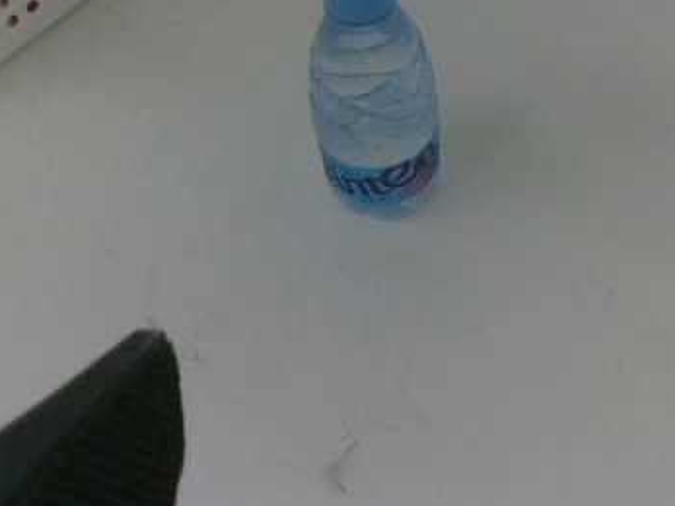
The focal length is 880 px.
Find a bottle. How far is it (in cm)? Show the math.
Position in the image: (372, 74)
Opposite edges: (309, 88), (435, 81)
Size in the image = √((435 - 309)² + (88 - 81)²) = 126 px
Physical size ≈ 6.2 cm
Depth = focal length · physical size / size in the image = 880 · 6.2 / 126 = 43.3 cm
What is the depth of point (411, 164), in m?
0.455
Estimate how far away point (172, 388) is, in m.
0.115
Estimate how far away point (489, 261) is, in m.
0.474
